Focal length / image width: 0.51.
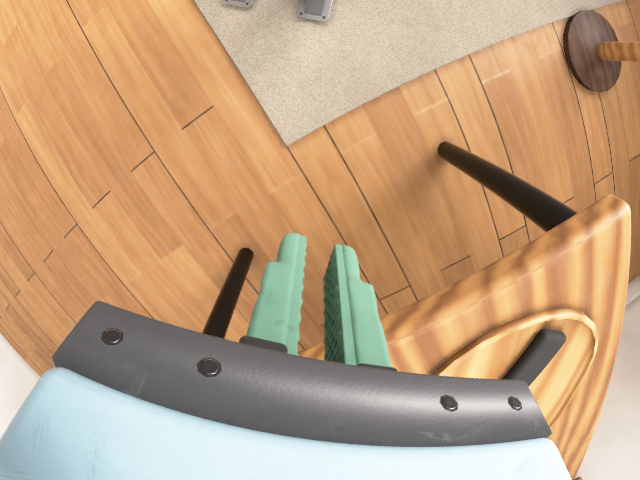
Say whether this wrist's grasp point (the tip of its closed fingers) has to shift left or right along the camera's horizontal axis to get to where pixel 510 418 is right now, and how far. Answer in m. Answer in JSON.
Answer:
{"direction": "right", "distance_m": 0.046}

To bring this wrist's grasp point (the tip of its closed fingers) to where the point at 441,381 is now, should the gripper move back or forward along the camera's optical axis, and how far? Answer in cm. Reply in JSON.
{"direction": "back", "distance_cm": 8.6}

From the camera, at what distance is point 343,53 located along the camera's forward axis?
82.9cm

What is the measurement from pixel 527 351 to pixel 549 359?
4.1 cm

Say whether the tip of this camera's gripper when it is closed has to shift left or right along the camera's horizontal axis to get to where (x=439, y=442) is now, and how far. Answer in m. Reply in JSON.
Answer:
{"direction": "right", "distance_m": 0.025}

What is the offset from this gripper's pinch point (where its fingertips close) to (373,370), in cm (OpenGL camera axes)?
(1.4, -2.0, 8.7)

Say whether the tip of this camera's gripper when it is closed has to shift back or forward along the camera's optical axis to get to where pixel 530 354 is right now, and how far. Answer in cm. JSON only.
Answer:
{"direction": "forward", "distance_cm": 16.1}

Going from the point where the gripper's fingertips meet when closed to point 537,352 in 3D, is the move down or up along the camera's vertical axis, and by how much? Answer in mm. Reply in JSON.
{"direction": "down", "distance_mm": 125}

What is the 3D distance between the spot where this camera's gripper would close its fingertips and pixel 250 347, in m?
0.092

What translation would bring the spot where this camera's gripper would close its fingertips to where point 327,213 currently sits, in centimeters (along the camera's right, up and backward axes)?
(2.7, 9.6, -91.3)

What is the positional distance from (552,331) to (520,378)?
7.3cm

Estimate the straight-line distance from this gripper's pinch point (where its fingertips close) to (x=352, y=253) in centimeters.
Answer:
1.9

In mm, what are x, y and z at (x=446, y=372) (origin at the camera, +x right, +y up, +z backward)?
(144, -151, -330)

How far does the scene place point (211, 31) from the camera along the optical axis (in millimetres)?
802

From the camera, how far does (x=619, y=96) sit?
0.816 m

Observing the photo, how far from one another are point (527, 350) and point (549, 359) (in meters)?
0.041

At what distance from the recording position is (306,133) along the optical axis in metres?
0.937

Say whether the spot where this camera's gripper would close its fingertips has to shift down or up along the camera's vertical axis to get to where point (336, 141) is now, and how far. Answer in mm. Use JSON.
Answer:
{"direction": "up", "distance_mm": 310}

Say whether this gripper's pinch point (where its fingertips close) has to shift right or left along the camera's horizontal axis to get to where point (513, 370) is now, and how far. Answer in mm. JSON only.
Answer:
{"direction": "right", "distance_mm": 243}

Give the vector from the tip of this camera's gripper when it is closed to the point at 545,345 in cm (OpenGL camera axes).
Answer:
(26.7, -11.6, -15.1)
